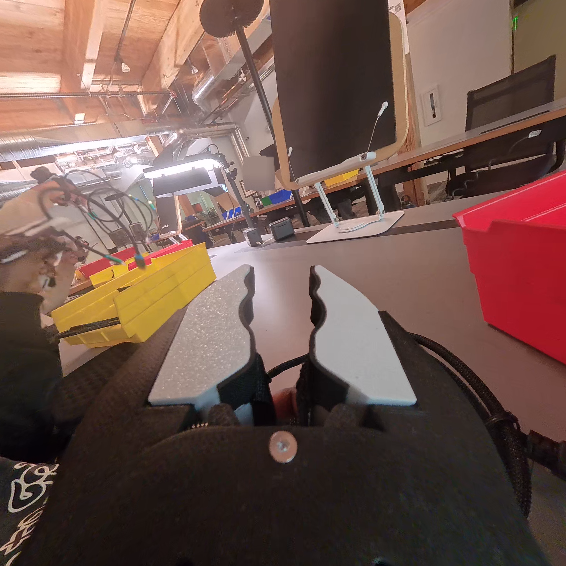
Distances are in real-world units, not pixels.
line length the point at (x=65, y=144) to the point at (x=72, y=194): 475.7 centimeters
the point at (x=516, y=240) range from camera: 14.7 centimeters
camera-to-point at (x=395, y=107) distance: 43.8 centimeters
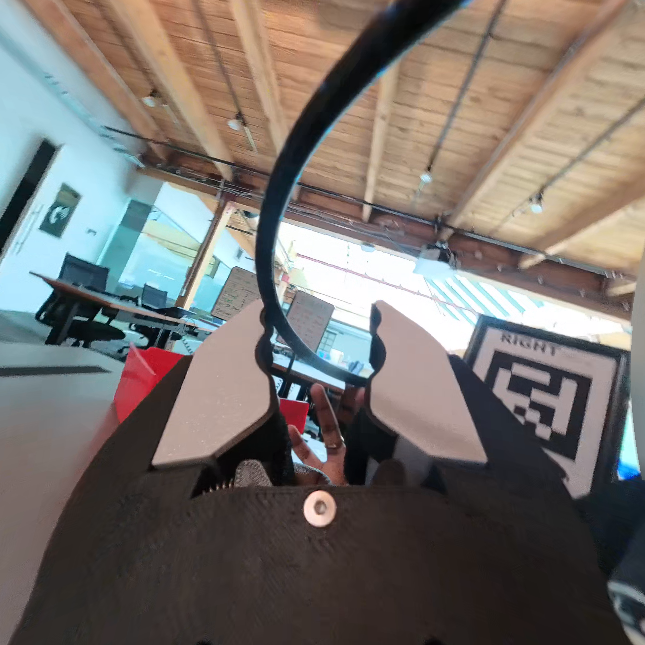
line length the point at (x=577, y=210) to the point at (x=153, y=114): 594.9 centimeters
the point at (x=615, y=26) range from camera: 154.9 centimeters
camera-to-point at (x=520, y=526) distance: 5.0 centimeters
